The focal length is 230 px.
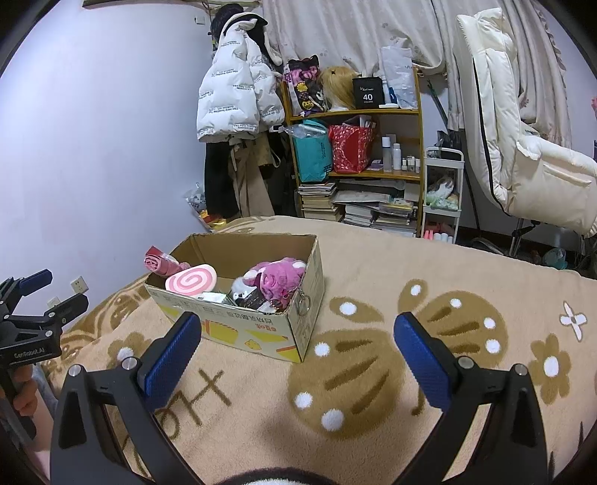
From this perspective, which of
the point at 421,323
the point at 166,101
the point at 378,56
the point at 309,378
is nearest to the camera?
the point at 309,378

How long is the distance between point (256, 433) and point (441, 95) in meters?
1.464

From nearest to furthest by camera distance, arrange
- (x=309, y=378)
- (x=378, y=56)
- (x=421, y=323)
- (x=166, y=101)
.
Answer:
(x=309, y=378)
(x=421, y=323)
(x=378, y=56)
(x=166, y=101)

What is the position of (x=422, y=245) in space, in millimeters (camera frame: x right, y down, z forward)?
(288, -5, 476)

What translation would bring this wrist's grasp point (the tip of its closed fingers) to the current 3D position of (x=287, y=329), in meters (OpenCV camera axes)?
(-0.012, 0.049, 0.103)

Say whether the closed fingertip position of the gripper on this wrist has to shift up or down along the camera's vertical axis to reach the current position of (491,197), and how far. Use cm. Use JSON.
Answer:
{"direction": "up", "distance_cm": 20.0}

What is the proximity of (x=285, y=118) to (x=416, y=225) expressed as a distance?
883 mm

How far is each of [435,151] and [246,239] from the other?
93.9 centimetres

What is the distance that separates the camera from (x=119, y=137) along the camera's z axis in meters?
0.843

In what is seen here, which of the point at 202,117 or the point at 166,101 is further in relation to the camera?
the point at 166,101

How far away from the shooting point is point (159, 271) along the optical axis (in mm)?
280

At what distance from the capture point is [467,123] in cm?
67.1

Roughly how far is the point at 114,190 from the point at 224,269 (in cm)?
101.9

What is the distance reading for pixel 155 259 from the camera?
284 millimetres

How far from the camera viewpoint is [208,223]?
51.72 inches

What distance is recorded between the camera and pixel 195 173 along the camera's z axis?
1295mm

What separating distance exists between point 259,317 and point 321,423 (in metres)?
0.143

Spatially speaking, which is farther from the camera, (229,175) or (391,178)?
(229,175)

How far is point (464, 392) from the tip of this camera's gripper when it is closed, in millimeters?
98

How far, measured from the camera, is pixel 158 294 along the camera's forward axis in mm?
284

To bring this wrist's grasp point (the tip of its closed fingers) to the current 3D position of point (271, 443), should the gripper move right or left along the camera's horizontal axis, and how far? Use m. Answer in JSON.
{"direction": "left", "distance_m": 0.030}

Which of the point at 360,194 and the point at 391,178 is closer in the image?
the point at 391,178

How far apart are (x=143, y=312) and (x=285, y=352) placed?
0.329 meters

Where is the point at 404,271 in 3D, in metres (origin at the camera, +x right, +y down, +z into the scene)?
(0.203, 0.046, 0.404)

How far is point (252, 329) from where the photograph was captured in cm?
25.3

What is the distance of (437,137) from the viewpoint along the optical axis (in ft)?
2.980

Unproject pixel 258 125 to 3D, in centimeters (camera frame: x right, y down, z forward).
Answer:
(-18.3, -57.3, 95.9)
